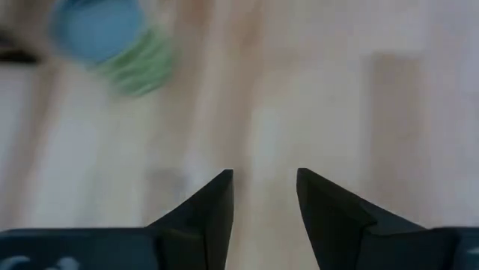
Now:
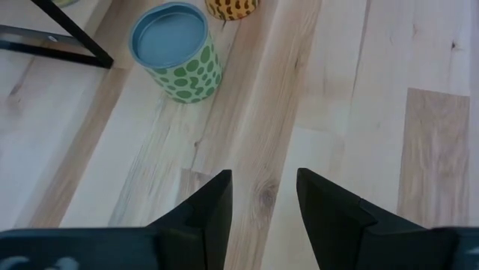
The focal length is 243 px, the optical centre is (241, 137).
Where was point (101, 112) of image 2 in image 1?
[40, 117]
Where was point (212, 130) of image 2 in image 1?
[170, 121]
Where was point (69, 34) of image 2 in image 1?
out of view
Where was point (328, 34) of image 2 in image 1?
[279, 5]
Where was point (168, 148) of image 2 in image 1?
[124, 147]
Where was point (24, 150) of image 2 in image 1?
out of view
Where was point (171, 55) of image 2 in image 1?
[107, 45]
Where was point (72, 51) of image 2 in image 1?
out of view
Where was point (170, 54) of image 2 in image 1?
[106, 44]
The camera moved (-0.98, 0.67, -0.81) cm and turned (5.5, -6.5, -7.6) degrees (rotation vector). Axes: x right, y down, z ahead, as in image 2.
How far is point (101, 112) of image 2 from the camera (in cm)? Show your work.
Same point in image 1: (40, 117)
Lens distortion: small
With the camera's turn undone = (40, 117) rotated by (-5.5, 6.5, 7.6) degrees = (86, 119)
Shift in x = 86 - 101 = -15 px
Pixels from centre = 86 - 241 = -155 px
Depth = (focal length * move right - pixels from centre * move ahead) / shift = (243 * (-0.98) - (-155) * (-0.81)) / (-15) = (-238.14 - 125.55) / (-15) = -363.69 / (-15) = 24.2 cm
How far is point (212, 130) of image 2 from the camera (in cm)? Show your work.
Same point in image 1: (170, 121)
Lens distortion: small
With the camera's turn undone = (170, 121) rotated by (-5.5, 6.5, 7.6) degrees = (200, 137)
Shift in x = 200 - 212 = -12 px
Pixels from centre = 200 - 241 = -41 px
Depth = (focal length * move right - pixels from centre * move ahead) / shift = (243 * (-0.98) - (-41) * (-0.81)) / (-12) = (-238.14 - 33.21) / (-12) = -271.35 / (-12) = 22.6 cm
